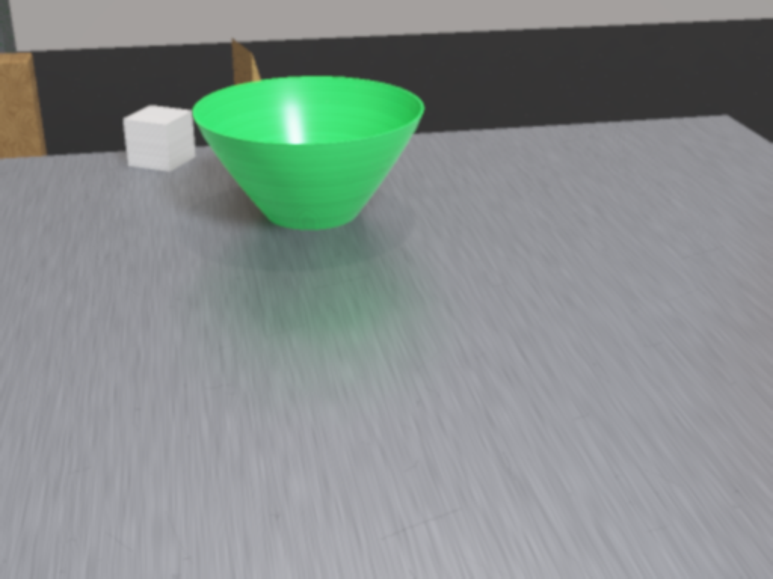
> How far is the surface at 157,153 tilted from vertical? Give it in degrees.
About 0 deg.
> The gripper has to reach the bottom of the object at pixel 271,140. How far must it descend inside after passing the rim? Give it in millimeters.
About 70 mm.
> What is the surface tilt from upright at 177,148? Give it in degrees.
About 0 deg.
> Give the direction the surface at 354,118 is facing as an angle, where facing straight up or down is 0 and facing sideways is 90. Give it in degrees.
About 60 deg.
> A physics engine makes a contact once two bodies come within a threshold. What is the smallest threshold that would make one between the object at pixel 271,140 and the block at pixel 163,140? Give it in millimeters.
About 75 mm.
